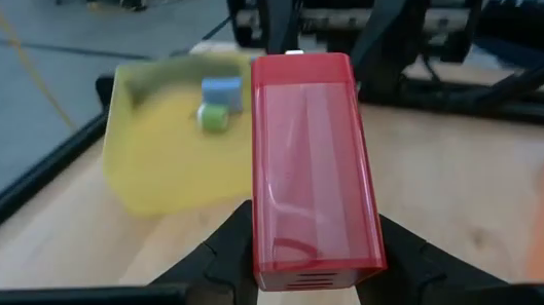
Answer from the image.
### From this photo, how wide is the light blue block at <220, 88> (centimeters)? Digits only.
3.7

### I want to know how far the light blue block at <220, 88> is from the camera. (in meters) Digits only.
0.459

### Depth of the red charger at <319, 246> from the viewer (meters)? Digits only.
0.068

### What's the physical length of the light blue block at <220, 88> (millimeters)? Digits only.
52

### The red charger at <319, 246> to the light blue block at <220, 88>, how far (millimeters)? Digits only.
414

